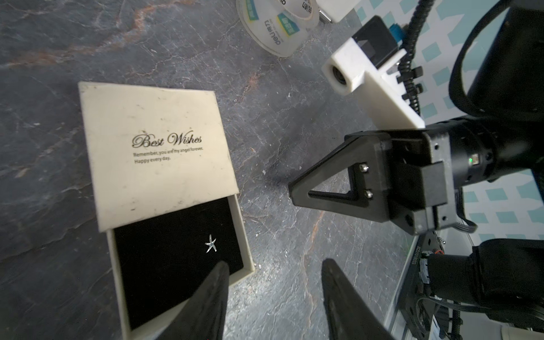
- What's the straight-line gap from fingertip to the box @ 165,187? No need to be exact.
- 0.08 metres
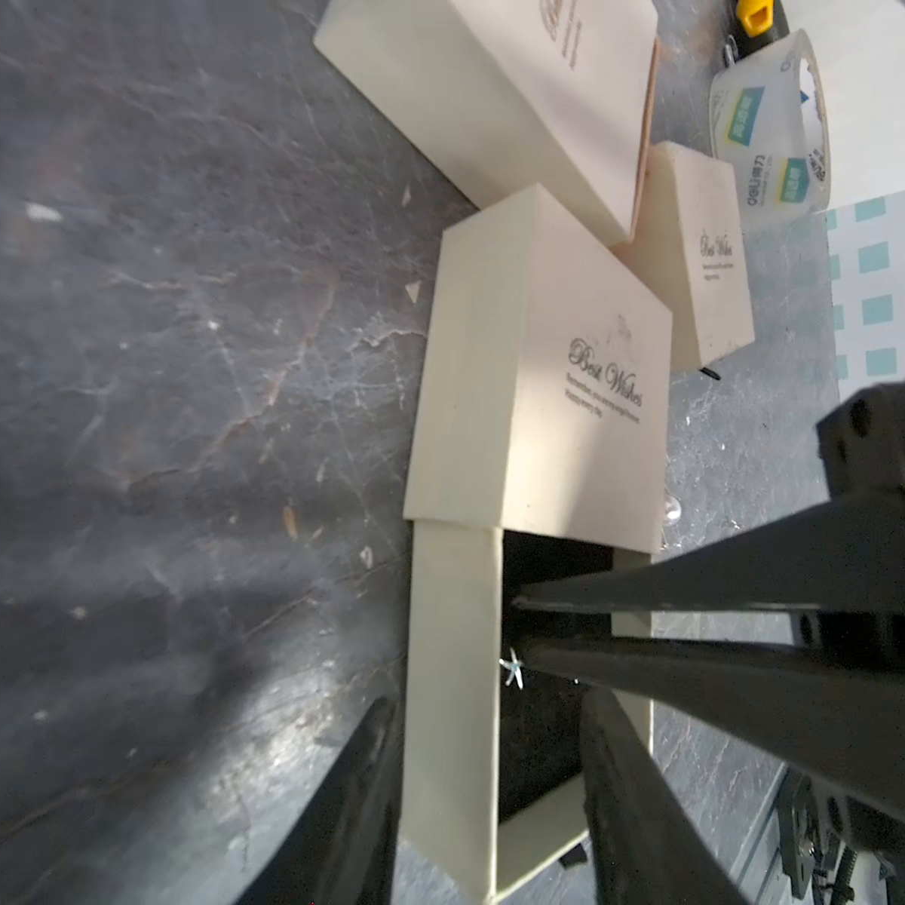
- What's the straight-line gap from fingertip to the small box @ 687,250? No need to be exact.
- 0.17 metres
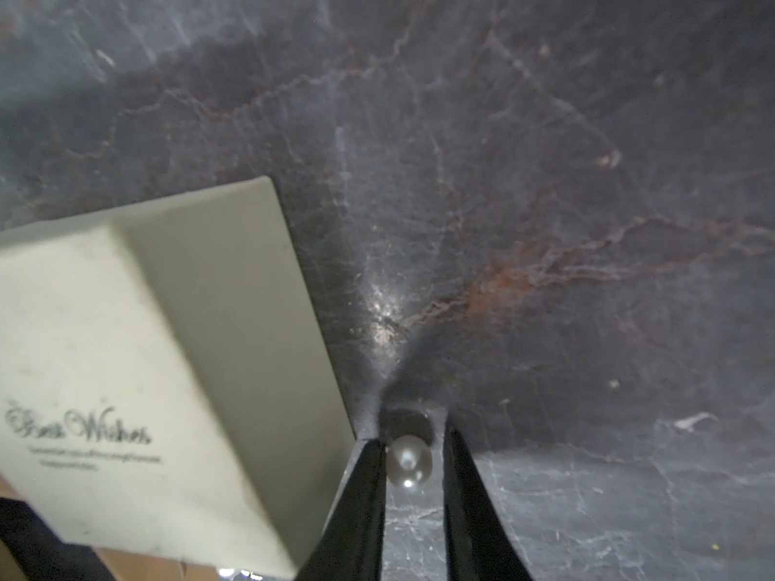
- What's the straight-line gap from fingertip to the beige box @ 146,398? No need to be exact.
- 0.07 metres
